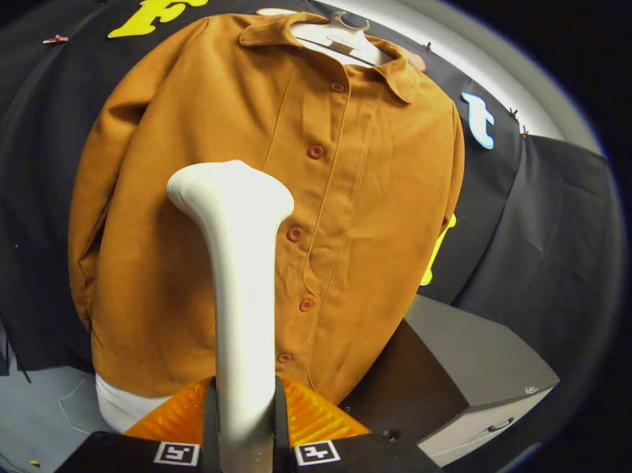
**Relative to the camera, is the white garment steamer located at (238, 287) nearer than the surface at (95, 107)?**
Yep

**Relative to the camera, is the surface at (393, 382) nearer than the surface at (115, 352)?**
Nope

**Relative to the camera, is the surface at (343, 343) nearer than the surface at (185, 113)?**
Nope

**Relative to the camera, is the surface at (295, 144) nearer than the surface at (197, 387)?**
Nope

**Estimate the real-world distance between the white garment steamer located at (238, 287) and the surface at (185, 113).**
19.9 centimetres

